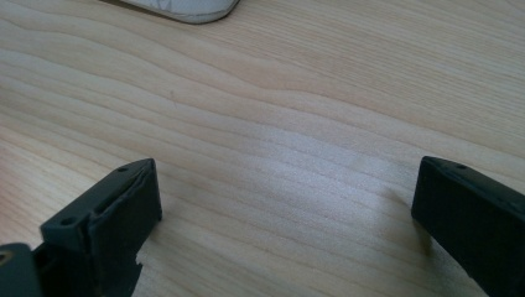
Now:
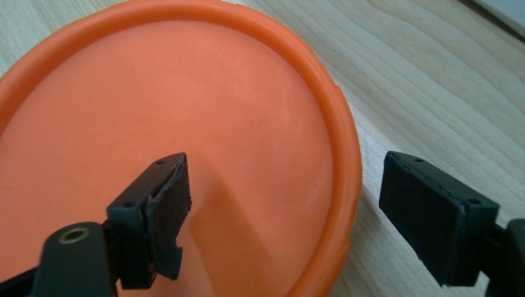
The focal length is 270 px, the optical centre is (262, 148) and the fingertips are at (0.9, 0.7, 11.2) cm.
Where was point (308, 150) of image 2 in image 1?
out of view
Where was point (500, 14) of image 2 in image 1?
[137, 3]
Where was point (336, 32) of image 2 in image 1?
out of view
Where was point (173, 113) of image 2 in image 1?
out of view
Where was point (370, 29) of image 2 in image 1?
[22, 49]
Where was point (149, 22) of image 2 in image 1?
out of view
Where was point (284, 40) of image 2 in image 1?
out of view
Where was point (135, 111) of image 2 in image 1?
out of view
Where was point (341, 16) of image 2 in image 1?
out of view
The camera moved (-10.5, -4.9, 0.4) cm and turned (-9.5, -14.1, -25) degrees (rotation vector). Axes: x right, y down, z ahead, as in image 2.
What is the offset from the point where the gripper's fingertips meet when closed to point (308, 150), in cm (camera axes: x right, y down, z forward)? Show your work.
Same point in image 1: out of view, so can't triangulate
Depth ≈ 9.5 cm
Right of the camera = (x - centre x) × depth / focal length = (308 - 262) × 9.5 / 270 = 1.6 cm
Down from the camera = (y - centre y) × depth / focal length = (150 - 148) × 9.5 / 270 = 0.1 cm
Offset = (right, down, depth) - fingertips = (1.6, 0.1, 9.5) - (0.9, 0.7, 11.2) = (0.7, -0.6, -1.7) cm
Between the fingers? maybe
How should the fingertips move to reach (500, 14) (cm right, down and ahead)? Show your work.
Same point in image 1: (137, 3)
Lens distortion: small
Corrected for the turn = (137, 3) rotated by (9.5, 14.1, 25) degrees = (284, -79)
Shift in x = 284 - 500 = -216 px
Pixels from centre = 284 - 262 = 22 px
Depth = (focal length × move right - pixels from centre × move ahead) / shift = (270 × (-10.5) - 22 × 0.4) / (-216) = (-2835 - 8.8) / (-216) = -2843.8 / (-216) = 13.2 cm
Right of the camera ≈ 11.8 cm
Down from the camera ≈ -6.6 cm
Offset = (right, down, depth) - fingertips = (11.8, -6.6, 13.2) - (0.9, 0.7, 11.2) = (10.9, -7.3, 2.0) cm
Between the fingers? no
